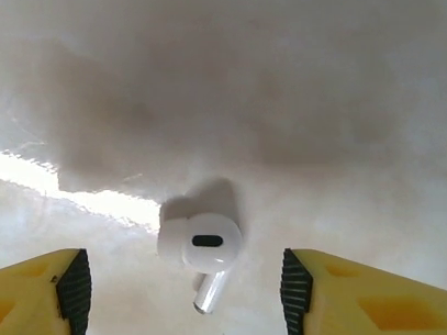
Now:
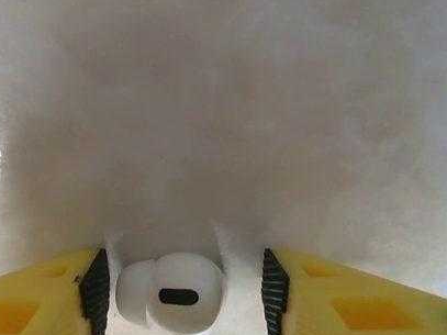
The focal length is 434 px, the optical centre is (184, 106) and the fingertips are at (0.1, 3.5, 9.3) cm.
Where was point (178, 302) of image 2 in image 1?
[207, 244]
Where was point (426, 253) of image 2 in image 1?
[402, 238]
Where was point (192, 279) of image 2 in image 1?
[218, 232]
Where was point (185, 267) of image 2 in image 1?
[213, 223]
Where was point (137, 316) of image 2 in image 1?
[173, 259]
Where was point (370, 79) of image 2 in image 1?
[364, 95]
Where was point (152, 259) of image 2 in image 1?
[185, 217]
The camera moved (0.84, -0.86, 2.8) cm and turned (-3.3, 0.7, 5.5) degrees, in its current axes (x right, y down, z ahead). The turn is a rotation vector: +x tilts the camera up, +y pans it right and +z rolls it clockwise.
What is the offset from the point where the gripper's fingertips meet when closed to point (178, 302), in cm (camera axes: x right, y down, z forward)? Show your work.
Match in image 1: (207, 244)
Lens distortion: small
Corrected for the turn = (207, 244) rotated by (3.3, -0.7, -5.5) degrees = (213, 214)
Parallax in y = 214 − 302 = -88 px
Pixels from centre = 214 − 106 = 108 px
Depth = (focal length × move down − pixels from centre × move ahead) / parallax = (434 × (-0.86) − 108 × 2.8) / (-88) = (-373.24 − 302.4) / (-88) = -675.64 / (-88) = 7.7 cm
Right of the camera = (x − centre x) × depth / focal length = (178 − 184) × 7.7 / 434 = -0.1 cm
Down from the camera = (y − centre y) × depth / focal length = (302 − 106) × 7.7 / 434 = 3.5 cm
Offset = (right, down, depth) − fingertips = (-0.1, 3.5, 7.7) − (0.1, 3.5, 9.3) = (-0.2, 0.0, -1.6) cm
Between the fingers? yes
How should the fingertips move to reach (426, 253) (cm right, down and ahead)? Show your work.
Match in image 1: (402, 238)
Lens distortion: small
Corrected for the turn = (402, 238) rotated by (3.3, -0.7, -5.5) degrees = (403, 190)
Parallax in y = 190 − 253 = -63 px
Pixels from centre = 190 − 106 = 84 px
Depth = (focal length × move down − pixels from centre × move ahead) / parallax = (434 × (-0.86) − 84 × 2.8) / (-63) = (-373.24 − 235.2) / (-63) = -608.44 / (-63) = 9.7 cm
Right of the camera = (x − centre x) × depth / focal length = (426 − 184) × 9.7 / 434 = 5.4 cm
Down from the camera = (y − centre y) × depth / focal length = (253 − 106) × 9.7 / 434 = 3.3 cm
Offset = (right, down, depth) − fingertips = (5.4, 3.3, 9.7) − (0.1, 3.5, 9.3) = (5.3, -0.2, 0.4) cm
Between the fingers? no
